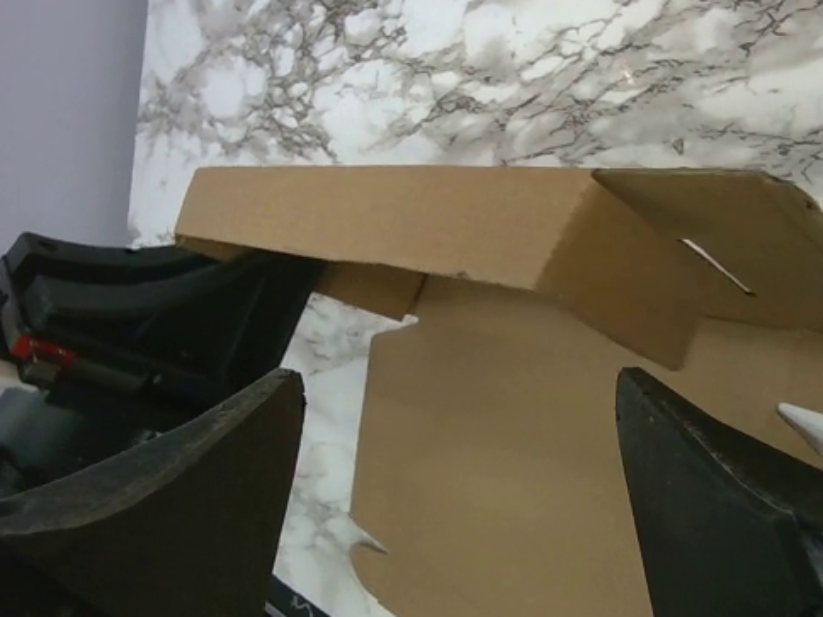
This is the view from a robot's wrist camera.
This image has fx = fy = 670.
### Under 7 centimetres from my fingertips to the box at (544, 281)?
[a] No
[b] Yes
b

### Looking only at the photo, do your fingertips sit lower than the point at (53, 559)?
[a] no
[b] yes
a

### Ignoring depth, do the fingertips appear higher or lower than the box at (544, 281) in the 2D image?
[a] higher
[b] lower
b

